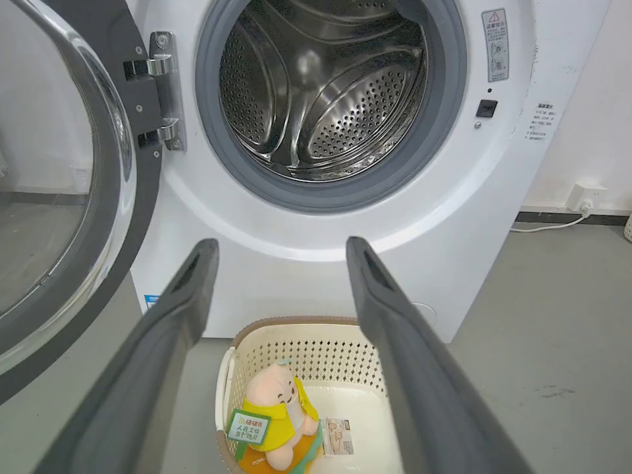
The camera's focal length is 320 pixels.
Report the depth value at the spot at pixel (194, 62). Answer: 0.368 m
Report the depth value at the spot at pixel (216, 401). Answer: 0.374 m
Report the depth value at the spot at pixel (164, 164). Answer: 0.423 m
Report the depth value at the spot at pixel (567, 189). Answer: 1.117 m
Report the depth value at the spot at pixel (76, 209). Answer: 0.295 m
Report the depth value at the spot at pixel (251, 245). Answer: 0.501 m
